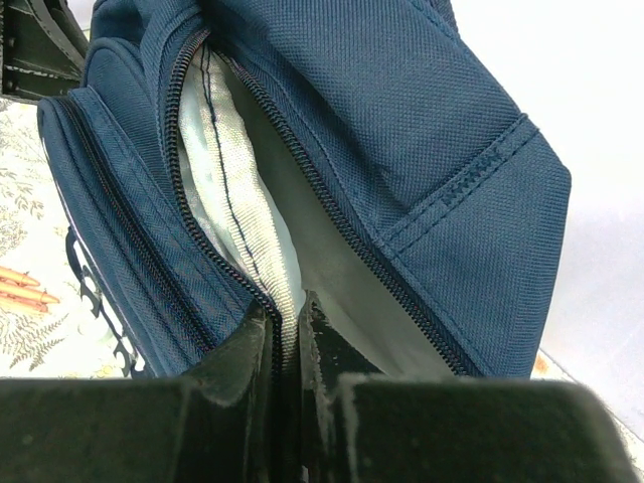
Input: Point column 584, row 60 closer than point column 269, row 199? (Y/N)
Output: N.
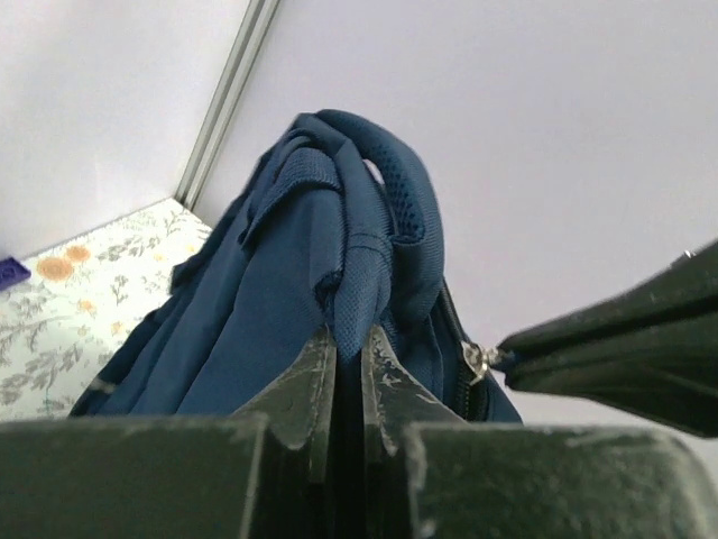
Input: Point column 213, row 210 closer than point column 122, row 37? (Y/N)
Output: N.
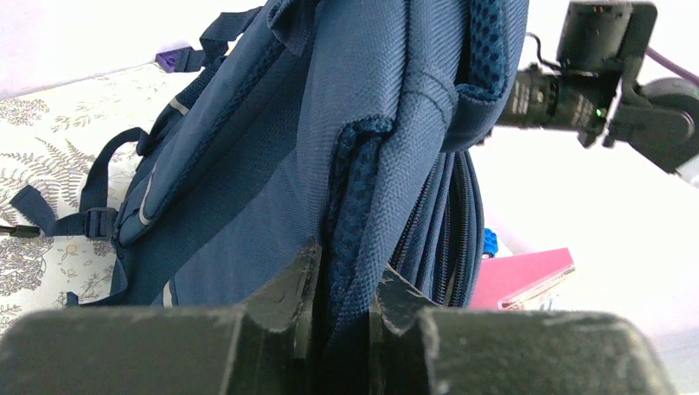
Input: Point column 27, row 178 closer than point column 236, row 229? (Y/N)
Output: N.
